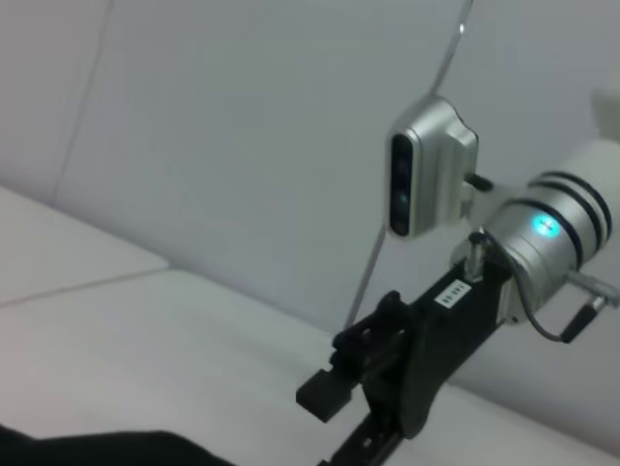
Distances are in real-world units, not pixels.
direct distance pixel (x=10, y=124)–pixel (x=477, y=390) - 59.7 centimetres
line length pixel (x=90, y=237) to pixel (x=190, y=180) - 12.3 centimetres
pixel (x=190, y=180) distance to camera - 93.0 centimetres
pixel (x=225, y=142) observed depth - 91.6 centimetres
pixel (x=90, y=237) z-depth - 91.7 centimetres
